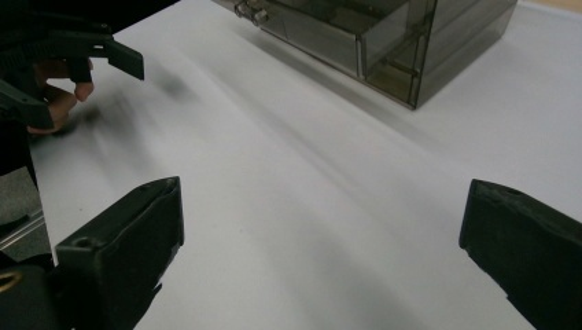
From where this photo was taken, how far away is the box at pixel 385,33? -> 17.9 cm
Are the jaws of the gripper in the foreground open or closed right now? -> They're open.
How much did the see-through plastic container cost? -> I can't tell from the photo.
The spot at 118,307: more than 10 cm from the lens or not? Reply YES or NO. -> NO
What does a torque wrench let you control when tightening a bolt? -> How much turning force is applied.
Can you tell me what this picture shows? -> A gripper's two dark jaws are held over a white surface, with a smoky see-through plastic container at the top and a hand near another dark gripper-like device at the upper left.
